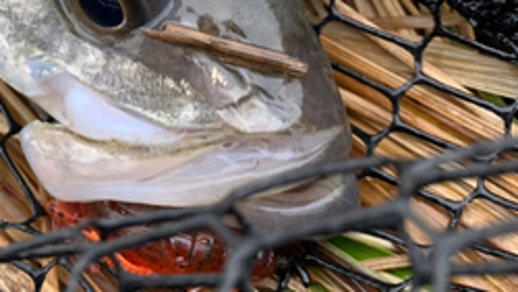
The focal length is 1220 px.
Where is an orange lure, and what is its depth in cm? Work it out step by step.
Pixel: (156, 251)
Edges: (46, 210), (268, 274)
Apparent size = sqrt((268 - 46)^2 + (274 - 210)^2) = 231 px
Physical size ≈ 5.2 cm
Distance from the camera = focal length * physical size / apparent size = 1220 * 5.2 / 231 = 27.5 cm
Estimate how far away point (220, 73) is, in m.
0.261
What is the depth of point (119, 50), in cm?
26.7
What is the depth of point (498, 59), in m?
0.303
